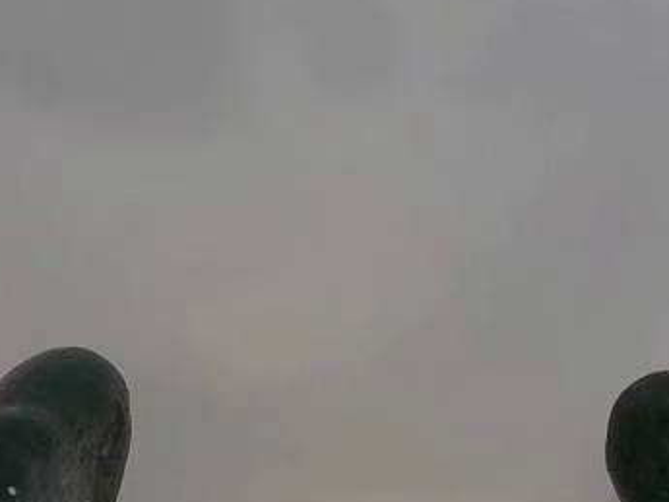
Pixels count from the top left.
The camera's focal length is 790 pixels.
[request] Estimate the depth separation of the spot at (297,134) relative to the spot at (2,400).
[reply] 15.4 cm
[request] So how far away from us is the spot at (479,206) in this picture?
[reply] 26.4 cm
[request] What's the z-distance of the spot at (295,382) from the camera?
[reply] 30.3 cm
[request] What is the Euclidean distance between the spot at (324,349) and the spot at (2,400)?
[reply] 21.7 cm
[request] How far is it from the spot at (479,206) over to the spot at (582,47)?
[reply] 5.8 cm
